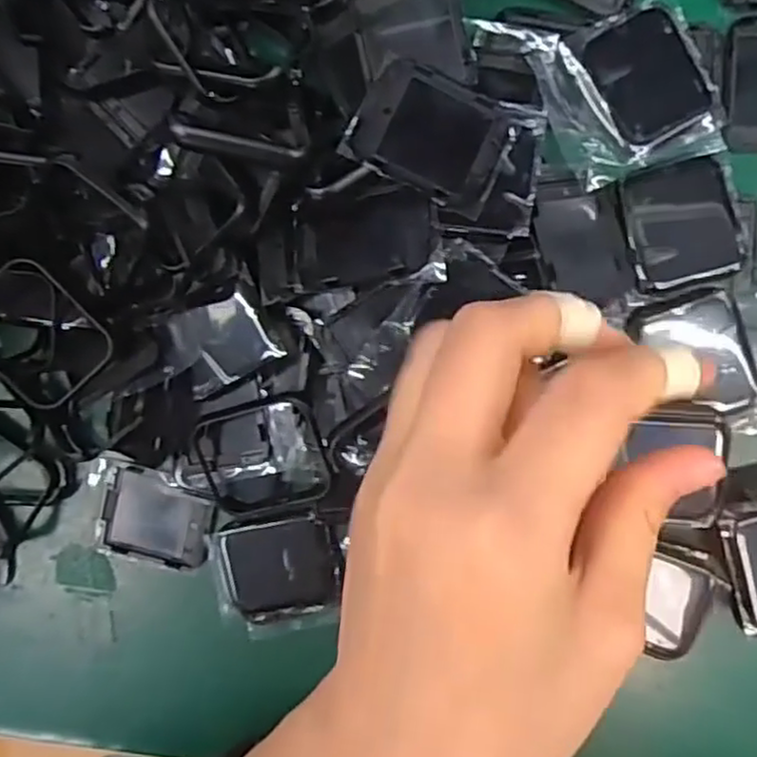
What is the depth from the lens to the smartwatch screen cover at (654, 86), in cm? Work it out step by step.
Edge pixels: (615, 23), (676, 135)
Actual span across the line of sight ≈ 3.9 cm
Span in the image = √((676 - 615)² + (135 - 23)²) = 128 px
Focal length ≈ 700 px
Distance from the camera = focal length × actual span / span in the image = 700 × 3.9 / 128 = 21.3 cm
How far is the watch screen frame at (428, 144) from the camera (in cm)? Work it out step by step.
Edge pixels: (363, 100), (498, 165)
Actual span across the line of sight ≈ 4.4 cm
Span in the image = √((498 - 363)² + (165 - 100)²) = 150 px
Distance from the camera = focal length × actual span / span in the image = 700 × 4.4 / 150 = 20.5 cm
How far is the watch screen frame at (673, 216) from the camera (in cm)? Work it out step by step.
Edge pixels: (667, 165), (694, 285)
Actual span across the line of sight ≈ 3.8 cm
Span in the image = √((694 - 667)² + (285 - 165)²) = 123 px
Distance from the camera = focal length × actual span / span in the image = 700 × 3.8 / 123 = 21.6 cm
